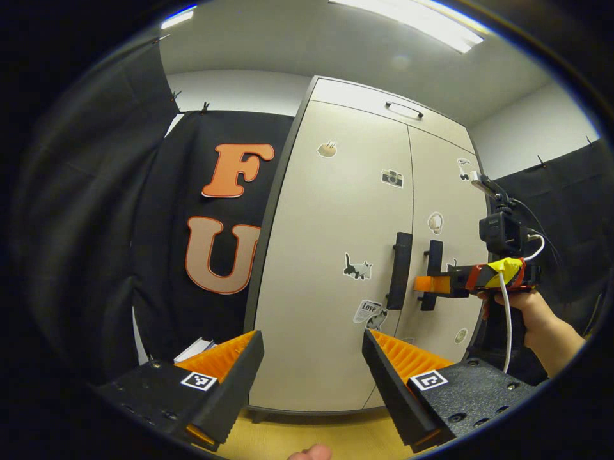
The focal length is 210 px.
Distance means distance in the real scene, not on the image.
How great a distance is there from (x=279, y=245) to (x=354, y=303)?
0.565 ft

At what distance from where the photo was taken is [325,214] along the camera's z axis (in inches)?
13.78

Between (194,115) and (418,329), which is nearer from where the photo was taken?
(418,329)

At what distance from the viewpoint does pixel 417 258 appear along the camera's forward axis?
0.35 metres

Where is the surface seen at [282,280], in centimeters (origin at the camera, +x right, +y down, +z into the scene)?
(-4.1, 9.4, 32.4)

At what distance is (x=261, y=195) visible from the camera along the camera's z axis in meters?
0.80

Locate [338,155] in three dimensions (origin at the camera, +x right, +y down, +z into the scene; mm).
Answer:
(60, -168, 379)

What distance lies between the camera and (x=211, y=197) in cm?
77.2

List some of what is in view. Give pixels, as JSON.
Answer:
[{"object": "white cable", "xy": [508, 319]}, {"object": "wooden floor", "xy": [303, 441]}]

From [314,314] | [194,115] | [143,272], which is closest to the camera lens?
[314,314]

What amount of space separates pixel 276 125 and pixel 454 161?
0.82 metres

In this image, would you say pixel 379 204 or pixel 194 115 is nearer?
pixel 379 204

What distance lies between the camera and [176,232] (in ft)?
2.38

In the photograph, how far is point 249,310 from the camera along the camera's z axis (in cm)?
30.9

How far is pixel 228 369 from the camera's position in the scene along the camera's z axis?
0.274 feet

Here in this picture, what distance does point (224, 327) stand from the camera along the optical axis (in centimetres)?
70.8

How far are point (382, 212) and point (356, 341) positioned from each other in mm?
278

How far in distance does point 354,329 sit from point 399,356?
0.26 m
